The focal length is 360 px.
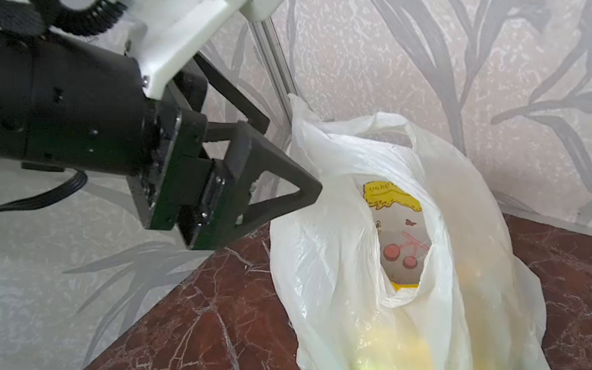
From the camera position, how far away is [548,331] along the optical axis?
0.37 metres

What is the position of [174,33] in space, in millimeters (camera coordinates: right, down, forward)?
(-55, -65, 197)

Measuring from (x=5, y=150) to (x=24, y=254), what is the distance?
53.4 centimetres

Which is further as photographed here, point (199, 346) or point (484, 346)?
point (199, 346)

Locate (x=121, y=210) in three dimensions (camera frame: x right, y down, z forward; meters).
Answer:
(-0.294, 0.047, 0.690)

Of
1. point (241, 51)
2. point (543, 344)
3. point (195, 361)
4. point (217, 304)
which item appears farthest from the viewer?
point (241, 51)

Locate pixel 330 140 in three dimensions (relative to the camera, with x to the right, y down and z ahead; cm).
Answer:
(2.6, -2.9, 26.2)

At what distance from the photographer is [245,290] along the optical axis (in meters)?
0.62

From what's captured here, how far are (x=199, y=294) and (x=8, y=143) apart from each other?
20.52 inches

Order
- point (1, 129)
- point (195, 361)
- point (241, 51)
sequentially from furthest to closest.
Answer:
1. point (241, 51)
2. point (195, 361)
3. point (1, 129)

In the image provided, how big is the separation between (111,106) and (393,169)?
16.0 centimetres

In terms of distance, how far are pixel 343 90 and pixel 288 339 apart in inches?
17.76

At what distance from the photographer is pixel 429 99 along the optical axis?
59.1cm

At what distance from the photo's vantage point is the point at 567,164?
0.46 meters

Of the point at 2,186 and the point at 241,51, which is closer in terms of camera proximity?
the point at 2,186

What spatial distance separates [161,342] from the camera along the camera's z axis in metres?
0.60

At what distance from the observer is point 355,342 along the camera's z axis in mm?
331

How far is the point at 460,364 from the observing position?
0.27 metres

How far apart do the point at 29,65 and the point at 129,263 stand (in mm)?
598

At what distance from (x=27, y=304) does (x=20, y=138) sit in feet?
1.89

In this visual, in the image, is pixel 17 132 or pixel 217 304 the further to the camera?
pixel 217 304

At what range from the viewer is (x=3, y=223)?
59.9 centimetres

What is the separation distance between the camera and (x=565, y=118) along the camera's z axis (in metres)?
0.44
